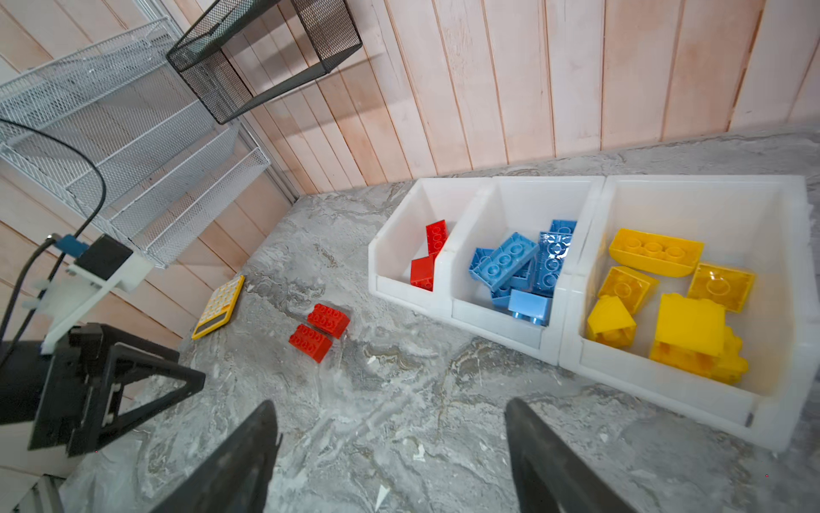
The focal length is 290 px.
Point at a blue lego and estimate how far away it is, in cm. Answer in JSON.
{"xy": [516, 252], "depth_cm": 30.1}
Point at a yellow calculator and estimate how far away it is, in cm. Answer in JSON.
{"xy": [220, 305], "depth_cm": 59.9}
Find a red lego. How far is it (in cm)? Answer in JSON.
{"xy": [326, 317], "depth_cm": 42.9}
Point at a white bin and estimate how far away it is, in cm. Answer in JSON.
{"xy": [727, 221], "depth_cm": 24.9}
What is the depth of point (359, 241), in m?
0.56
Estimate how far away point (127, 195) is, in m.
0.58
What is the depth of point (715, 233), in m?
0.26
